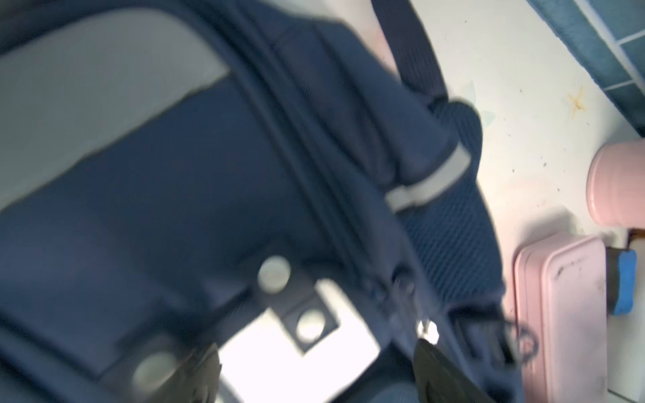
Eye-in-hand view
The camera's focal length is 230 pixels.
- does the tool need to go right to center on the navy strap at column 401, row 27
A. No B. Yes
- B.
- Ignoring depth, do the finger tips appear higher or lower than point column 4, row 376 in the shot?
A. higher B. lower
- A.
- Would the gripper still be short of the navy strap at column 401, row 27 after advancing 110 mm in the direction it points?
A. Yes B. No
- A.
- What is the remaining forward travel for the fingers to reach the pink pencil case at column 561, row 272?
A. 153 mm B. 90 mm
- B.
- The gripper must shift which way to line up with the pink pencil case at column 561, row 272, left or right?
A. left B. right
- B.
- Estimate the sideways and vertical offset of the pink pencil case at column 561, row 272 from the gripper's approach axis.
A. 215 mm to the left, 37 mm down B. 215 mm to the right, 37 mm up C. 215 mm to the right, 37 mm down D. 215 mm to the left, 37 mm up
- C.
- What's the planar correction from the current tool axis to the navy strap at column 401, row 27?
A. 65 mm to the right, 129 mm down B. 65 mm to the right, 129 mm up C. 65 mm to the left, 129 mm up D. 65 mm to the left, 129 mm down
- B.
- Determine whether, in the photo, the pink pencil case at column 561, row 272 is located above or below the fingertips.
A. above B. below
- A.
